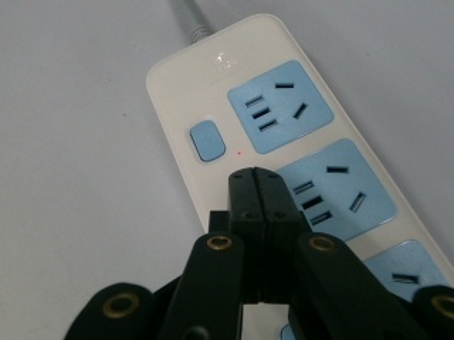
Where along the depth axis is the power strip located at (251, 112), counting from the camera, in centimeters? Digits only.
12.8
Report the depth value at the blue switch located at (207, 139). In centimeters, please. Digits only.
12.8
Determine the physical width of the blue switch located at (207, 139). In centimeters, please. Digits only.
1.2
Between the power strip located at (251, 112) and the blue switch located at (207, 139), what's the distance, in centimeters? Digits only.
2.1
